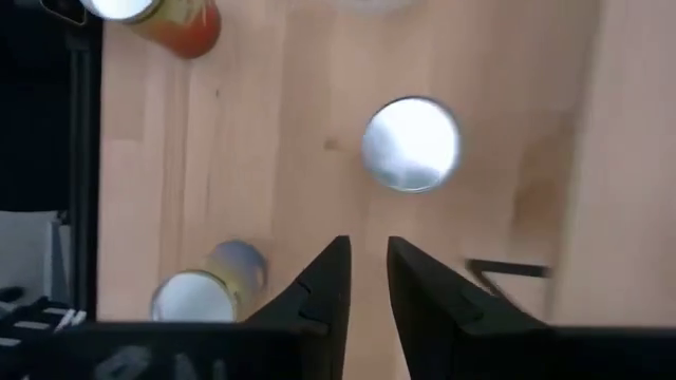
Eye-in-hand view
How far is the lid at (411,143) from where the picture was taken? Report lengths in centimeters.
That's 23.3 centimeters.
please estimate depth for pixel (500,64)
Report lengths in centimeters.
It's roughly 31.7 centimeters from the lens.
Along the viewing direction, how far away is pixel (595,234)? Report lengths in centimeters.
18.4 centimeters, roughly.
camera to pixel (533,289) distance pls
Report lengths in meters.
The camera is 0.340 meters from pixel (533,289).
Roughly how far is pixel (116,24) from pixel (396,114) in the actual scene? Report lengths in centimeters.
That's roughly 30.4 centimeters.
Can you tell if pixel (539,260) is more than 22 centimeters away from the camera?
yes
